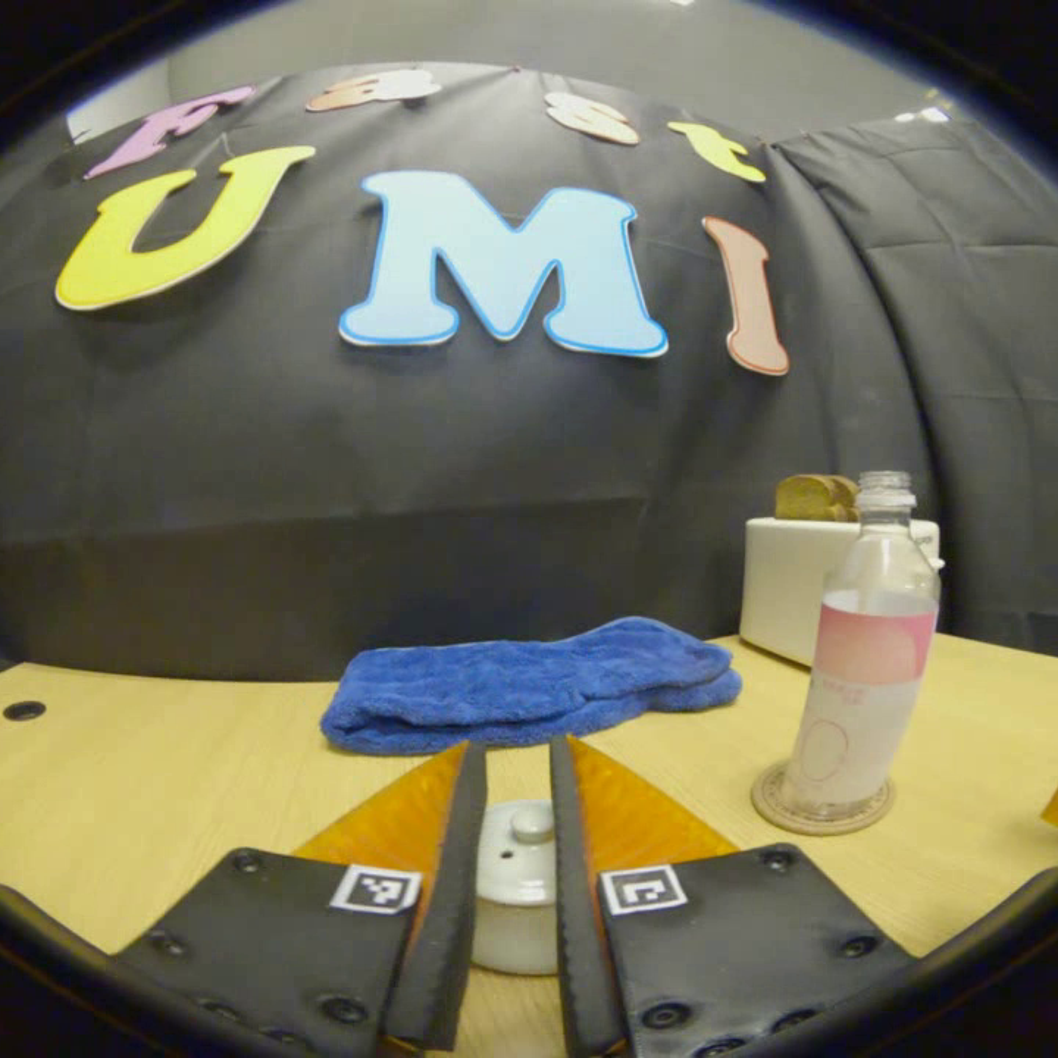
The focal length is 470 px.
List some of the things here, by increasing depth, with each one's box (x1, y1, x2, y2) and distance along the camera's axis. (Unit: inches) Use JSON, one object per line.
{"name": "clear plastic bottle", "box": [754, 472, 940, 833], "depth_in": 6.3}
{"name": "round cork coaster", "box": [751, 761, 893, 836], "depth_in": 8.8}
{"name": "blue towel", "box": [322, 617, 741, 754], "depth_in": 13.4}
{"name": "white toaster", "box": [739, 517, 943, 664], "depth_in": 17.5}
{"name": "blue letter M", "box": [339, 170, 667, 357], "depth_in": 18.2}

